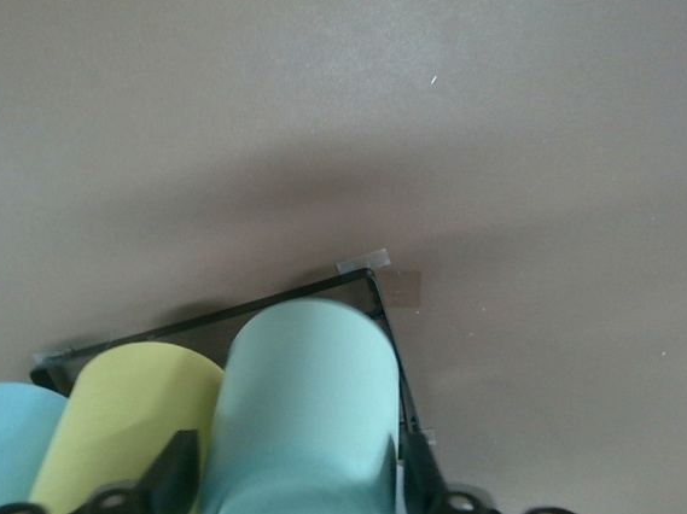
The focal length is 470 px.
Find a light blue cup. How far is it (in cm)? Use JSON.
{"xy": [298, 495], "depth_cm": 12.3}
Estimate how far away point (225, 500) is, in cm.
12.4
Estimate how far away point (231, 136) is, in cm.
24.7
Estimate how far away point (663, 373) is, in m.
0.291
